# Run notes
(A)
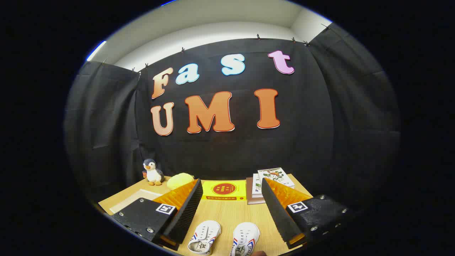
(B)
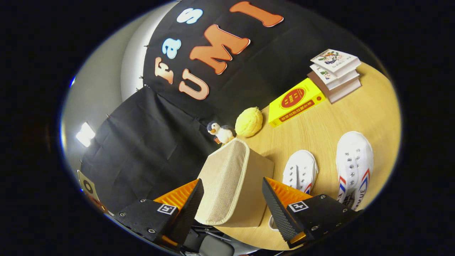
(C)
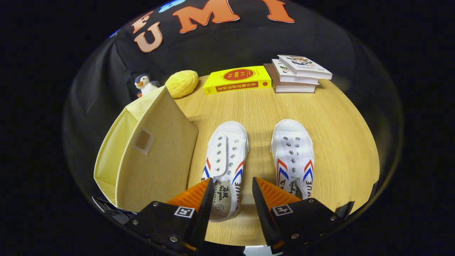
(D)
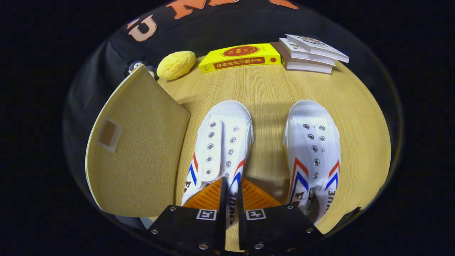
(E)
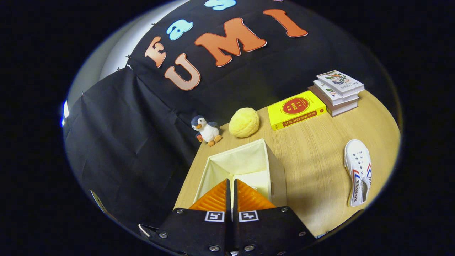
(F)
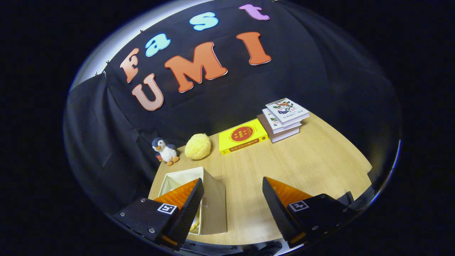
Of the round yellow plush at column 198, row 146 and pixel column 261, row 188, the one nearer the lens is pixel column 261, row 188.
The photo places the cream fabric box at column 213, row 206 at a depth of twenty-six centimetres.
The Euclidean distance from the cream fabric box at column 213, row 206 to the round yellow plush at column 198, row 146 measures thirty-eight centimetres.
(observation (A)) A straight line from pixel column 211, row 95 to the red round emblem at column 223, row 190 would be sixty-nine centimetres long.
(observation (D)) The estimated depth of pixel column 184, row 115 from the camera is twenty-three centimetres.
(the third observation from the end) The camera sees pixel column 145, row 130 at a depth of fourteen centimetres.
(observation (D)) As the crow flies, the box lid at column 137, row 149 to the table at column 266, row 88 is twenty-eight centimetres.
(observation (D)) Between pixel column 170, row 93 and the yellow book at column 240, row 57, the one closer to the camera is the yellow book at column 240, row 57.
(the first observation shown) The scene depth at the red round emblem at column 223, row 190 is fifty-two centimetres.
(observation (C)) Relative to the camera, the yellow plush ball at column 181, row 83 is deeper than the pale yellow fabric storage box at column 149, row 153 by twenty-six centimetres.
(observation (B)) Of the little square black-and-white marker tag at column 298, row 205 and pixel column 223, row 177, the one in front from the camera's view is the little square black-and-white marker tag at column 298, row 205.
